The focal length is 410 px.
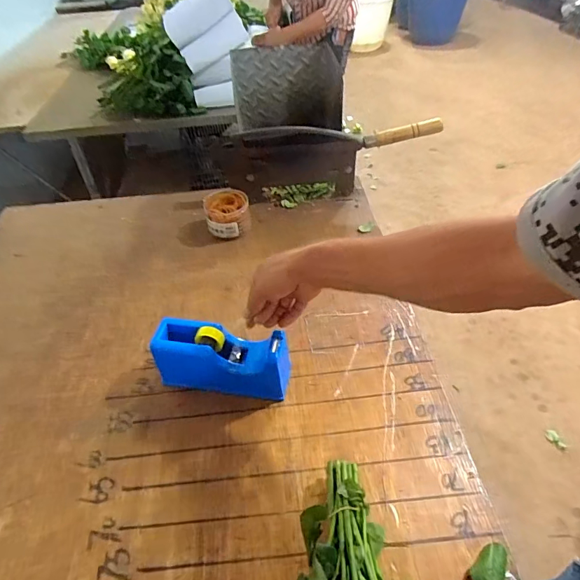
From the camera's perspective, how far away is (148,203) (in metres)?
0.970

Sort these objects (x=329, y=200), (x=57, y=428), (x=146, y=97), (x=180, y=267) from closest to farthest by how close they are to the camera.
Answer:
(x=57, y=428), (x=180, y=267), (x=329, y=200), (x=146, y=97)

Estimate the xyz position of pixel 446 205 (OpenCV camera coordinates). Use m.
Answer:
(0.812, -0.438, 2.118)

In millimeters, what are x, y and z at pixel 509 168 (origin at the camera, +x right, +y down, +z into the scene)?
(1222, -676, 2272)

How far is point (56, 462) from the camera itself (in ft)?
1.833

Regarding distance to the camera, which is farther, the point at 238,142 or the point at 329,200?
the point at 329,200

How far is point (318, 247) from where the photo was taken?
0.480 m

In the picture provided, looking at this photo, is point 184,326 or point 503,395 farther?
point 503,395

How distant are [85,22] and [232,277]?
1.686 metres

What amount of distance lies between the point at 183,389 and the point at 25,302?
0.380m

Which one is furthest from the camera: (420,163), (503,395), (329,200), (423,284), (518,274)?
(420,163)

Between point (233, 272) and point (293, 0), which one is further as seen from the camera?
point (293, 0)

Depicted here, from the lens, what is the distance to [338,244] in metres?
0.473

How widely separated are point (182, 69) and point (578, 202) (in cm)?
124.6

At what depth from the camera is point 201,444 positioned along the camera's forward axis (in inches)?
22.53

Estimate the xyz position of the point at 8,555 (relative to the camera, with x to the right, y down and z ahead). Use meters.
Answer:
(-0.328, 0.309, 0.475)

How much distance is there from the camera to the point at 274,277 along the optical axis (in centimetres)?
49.9

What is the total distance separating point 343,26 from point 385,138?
1088mm

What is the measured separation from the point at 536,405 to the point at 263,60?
1329 millimetres

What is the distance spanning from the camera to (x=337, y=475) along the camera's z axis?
0.497 meters

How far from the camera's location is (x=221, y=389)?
0.627 meters

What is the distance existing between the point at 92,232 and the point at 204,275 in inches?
11.92

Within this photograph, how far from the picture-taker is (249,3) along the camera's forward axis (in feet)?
6.740
